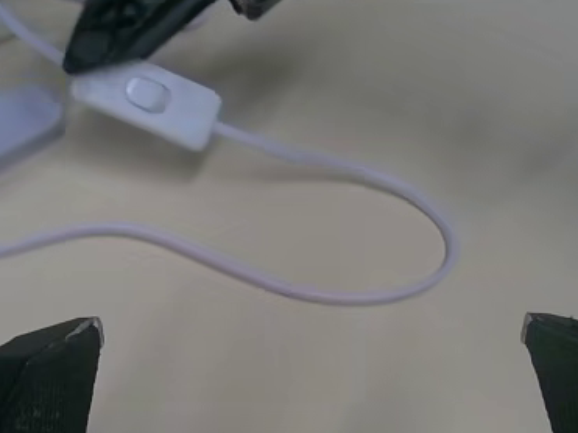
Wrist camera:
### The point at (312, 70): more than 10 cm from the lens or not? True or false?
true

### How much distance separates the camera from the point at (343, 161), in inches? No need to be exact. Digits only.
12

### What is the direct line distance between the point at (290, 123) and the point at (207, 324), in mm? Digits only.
132

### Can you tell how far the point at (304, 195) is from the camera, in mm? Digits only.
271

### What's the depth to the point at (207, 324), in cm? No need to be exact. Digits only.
21

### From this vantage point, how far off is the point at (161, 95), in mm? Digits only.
250

